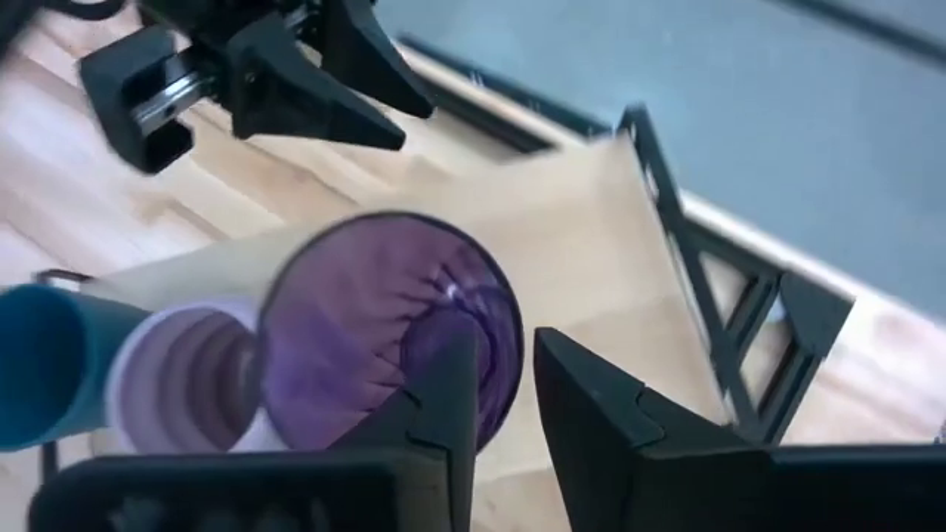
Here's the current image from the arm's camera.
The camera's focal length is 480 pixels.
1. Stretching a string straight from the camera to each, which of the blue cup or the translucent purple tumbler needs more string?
the blue cup
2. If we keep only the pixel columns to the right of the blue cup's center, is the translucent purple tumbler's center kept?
yes
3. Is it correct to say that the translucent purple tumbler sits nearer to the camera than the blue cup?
yes
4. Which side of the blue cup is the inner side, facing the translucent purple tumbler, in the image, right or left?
right
